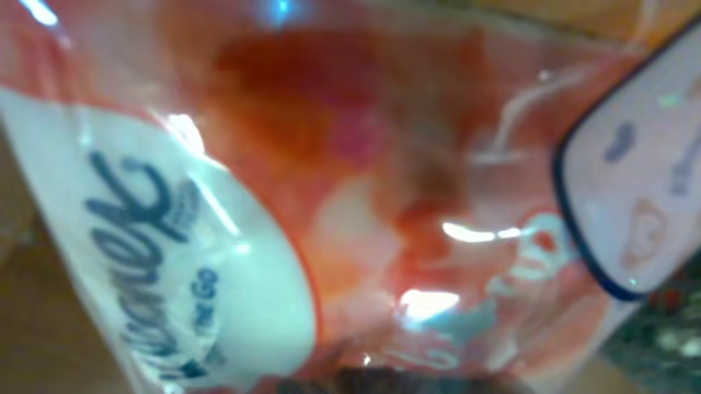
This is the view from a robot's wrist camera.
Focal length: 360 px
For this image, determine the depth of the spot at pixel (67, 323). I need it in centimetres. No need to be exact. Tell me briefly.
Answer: The camera is separated from the spot at pixel (67, 323) by 37 cm.
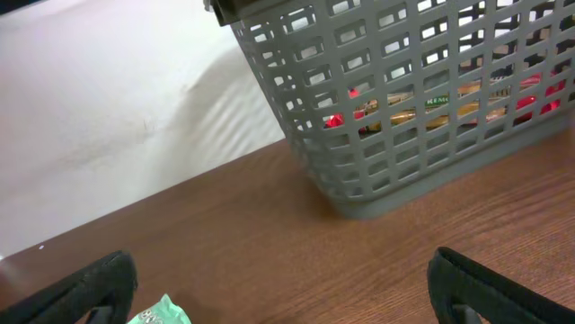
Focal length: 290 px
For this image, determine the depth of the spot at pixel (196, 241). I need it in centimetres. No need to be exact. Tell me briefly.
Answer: The camera is separated from the spot at pixel (196, 241) by 43 cm.
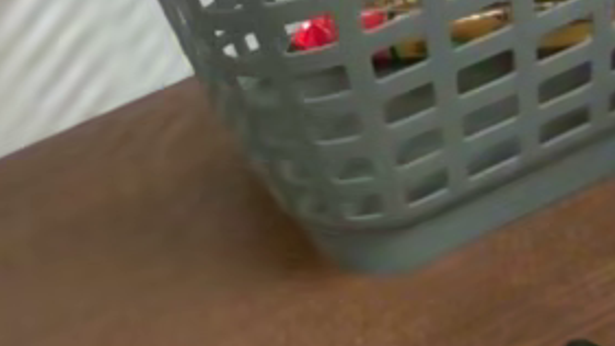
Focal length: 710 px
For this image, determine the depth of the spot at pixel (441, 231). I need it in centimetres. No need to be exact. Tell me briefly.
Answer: The camera is separated from the spot at pixel (441, 231) by 35 cm.
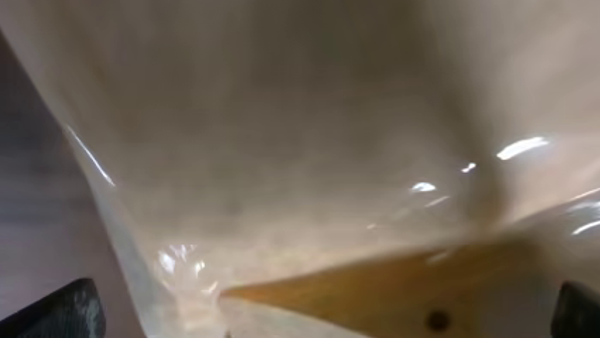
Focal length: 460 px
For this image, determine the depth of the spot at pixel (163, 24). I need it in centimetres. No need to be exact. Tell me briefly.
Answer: The camera is separated from the spot at pixel (163, 24) by 8 cm.
